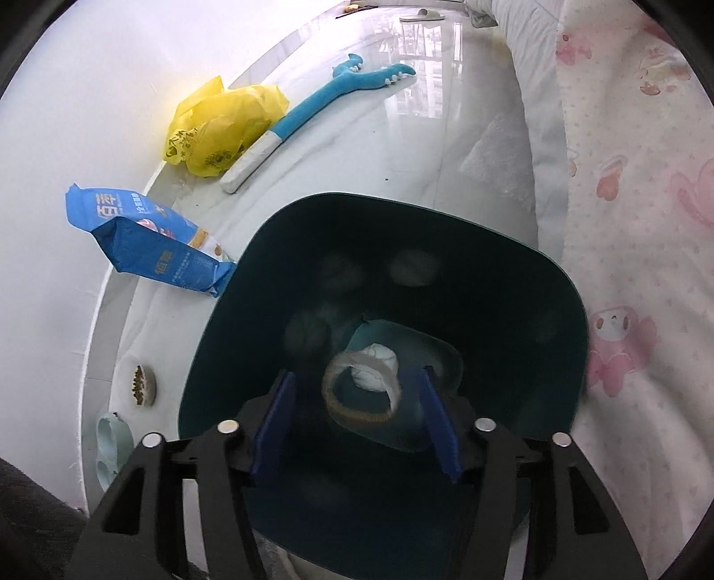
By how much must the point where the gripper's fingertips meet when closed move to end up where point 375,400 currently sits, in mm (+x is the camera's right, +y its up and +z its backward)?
(28, -111, -256)

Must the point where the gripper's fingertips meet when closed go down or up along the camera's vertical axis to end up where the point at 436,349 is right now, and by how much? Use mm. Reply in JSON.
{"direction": "down", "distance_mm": 36}

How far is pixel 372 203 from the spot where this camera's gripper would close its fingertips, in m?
0.102

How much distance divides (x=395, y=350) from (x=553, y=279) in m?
0.292

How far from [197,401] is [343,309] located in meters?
0.218

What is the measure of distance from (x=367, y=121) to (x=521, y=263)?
1.964 feet

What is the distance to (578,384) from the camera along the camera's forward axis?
10.8 centimetres

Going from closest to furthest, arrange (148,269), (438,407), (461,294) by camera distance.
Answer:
1. (438,407)
2. (461,294)
3. (148,269)

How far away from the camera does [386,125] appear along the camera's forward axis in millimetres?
552

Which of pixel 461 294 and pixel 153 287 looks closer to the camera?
pixel 461 294

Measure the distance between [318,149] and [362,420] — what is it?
0.570 meters

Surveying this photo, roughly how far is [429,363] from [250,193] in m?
0.522

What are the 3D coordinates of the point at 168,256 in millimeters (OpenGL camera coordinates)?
(-300, 71, -362)

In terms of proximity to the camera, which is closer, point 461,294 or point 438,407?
point 438,407

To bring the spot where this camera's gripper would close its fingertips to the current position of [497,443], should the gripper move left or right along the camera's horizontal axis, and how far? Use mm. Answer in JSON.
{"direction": "right", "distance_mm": 40}

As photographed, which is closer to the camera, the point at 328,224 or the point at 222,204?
the point at 328,224

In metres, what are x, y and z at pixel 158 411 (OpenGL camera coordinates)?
(-0.448, -0.251, -0.465)

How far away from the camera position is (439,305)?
276 millimetres

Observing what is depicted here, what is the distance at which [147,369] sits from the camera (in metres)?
0.480

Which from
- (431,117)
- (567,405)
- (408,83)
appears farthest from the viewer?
(408,83)

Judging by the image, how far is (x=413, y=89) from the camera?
583 mm

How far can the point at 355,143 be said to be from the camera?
550 millimetres

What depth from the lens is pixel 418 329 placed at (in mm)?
395

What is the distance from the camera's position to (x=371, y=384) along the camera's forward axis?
37.5cm

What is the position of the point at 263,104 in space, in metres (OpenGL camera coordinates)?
(-0.229, 0.488, -0.524)

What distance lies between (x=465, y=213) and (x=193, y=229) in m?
0.497

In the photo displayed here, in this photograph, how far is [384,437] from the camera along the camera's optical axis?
374 mm
